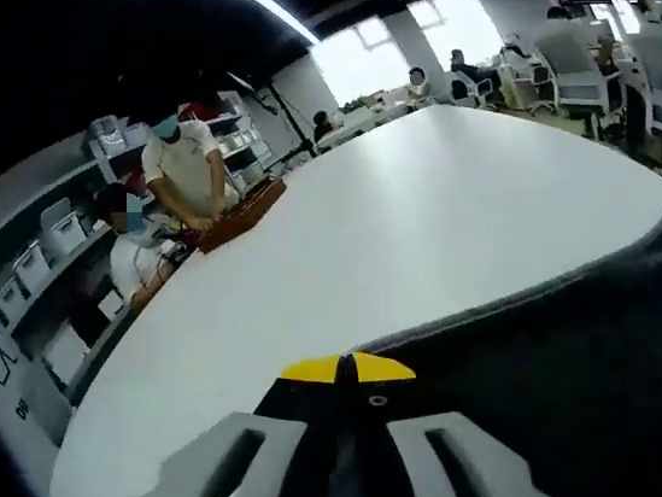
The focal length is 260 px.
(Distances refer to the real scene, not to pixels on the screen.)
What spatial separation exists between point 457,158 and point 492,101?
4354mm

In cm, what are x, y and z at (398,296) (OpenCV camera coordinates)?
(5.7, 4.1, 20.9)

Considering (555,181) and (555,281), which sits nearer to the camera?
(555,281)

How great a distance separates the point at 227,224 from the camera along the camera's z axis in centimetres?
76.8

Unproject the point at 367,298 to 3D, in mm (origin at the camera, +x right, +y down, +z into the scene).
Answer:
(33, 46, 227)

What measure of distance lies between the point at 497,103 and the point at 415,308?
4.628 metres

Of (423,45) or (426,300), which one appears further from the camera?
(423,45)

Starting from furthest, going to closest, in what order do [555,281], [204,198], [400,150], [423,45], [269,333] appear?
[423,45], [204,198], [400,150], [269,333], [555,281]

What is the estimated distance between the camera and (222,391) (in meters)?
0.210

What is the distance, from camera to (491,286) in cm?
16.0

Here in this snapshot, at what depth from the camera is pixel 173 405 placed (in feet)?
0.716

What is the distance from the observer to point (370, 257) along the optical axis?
281mm

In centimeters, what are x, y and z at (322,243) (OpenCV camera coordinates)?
(-1.3, -0.8, 38.0)

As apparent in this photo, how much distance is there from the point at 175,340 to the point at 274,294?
0.756ft

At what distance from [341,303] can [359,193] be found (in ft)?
0.954

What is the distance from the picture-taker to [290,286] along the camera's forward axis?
1.051 feet

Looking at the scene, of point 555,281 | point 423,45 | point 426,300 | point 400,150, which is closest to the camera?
point 555,281

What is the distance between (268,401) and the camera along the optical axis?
73mm

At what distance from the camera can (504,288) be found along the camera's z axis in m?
0.150

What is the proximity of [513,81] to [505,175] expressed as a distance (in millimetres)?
3718

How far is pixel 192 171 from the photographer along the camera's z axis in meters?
1.293

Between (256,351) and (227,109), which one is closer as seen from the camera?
(256,351)

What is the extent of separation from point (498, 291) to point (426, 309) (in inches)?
2.26
